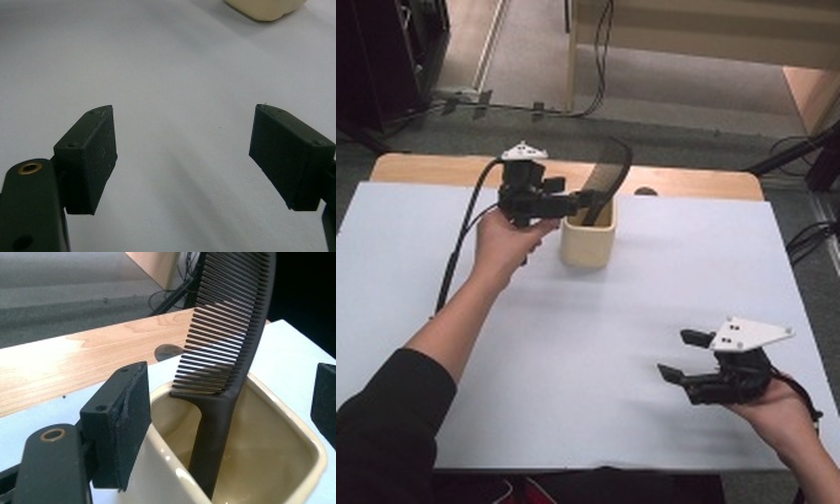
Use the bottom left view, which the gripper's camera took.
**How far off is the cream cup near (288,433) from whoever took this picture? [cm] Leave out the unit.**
14.7

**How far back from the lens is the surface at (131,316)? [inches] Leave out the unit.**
63.7

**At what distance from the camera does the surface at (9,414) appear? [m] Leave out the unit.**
0.257

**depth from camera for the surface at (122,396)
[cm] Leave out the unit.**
8.0

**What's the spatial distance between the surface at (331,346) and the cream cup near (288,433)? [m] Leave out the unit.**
1.057

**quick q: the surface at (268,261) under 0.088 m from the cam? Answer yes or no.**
No

